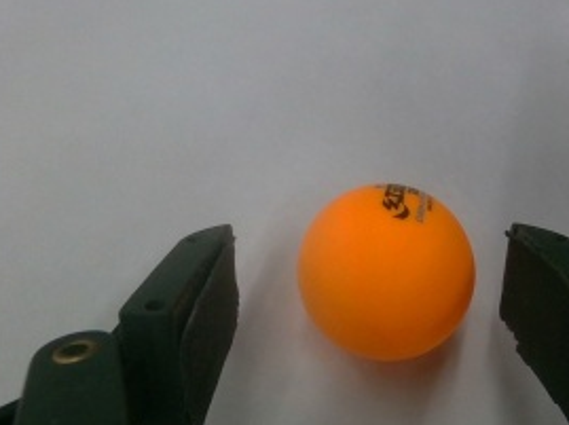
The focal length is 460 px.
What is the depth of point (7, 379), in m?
0.103
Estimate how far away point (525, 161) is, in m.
0.166
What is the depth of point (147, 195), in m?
0.138
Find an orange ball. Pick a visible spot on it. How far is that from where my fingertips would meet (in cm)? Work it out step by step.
Where the fingertips would meet: at (363, 258), depth ~ 11.4 cm
Orange ball: at (388, 265), depth ~ 8.8 cm
Ahead = object depth - fingertip depth = 8.8 - 11.4 = -2.6 cm
Right of the fingertips ~ 0.3 cm
Down from the fingertips ~ 0.0 cm
Total distance = sqrt(ahead**2 + right**2 + down**2) = sqrt((-2.6)**2 + 0.3**2 + 0.0**2) = 2.6 cm
